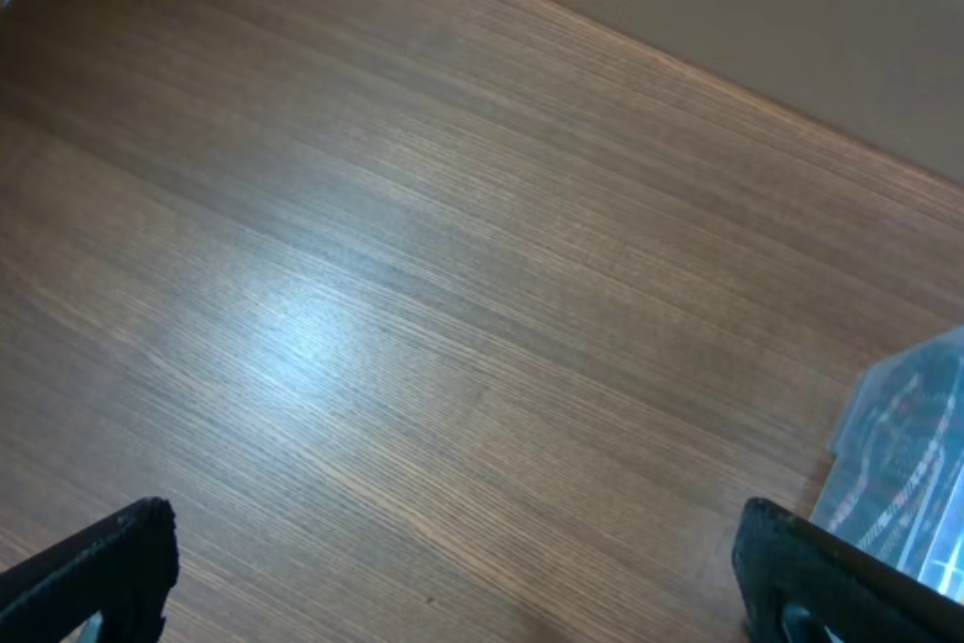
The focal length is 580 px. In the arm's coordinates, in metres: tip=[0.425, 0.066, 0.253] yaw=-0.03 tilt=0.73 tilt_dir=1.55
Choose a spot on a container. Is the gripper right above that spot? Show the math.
Container: at (932, 425)
Spot straight below the gripper: (463, 498)
Error right in the picture ≈ 0.220 m
Error up in the picture ≈ 0.035 m
Picture right, in the arm's axes = (cos(yaw), sin(yaw)) = (cos(-0.03), sin(-0.03)) = (1.000, -0.030)
Picture up, in the arm's axes = (-sin(yaw), cos(yaw)) = (0.030, 1.000)
Move = error right * picture right + error up * picture up = 0.220 * (1.000, -0.030) + 0.035 * (0.030, 1.000) = (0.221, 0.028) m
Goal = tip + move = (0.425, 0.066) + (0.221, 0.028) = (0.646, 0.094) m
Length of the move = sqrt(0.221^2 + 0.028^2) = 0.223 m
Lined up (within 0.02 m)? 0.223 >= 0.02, so no
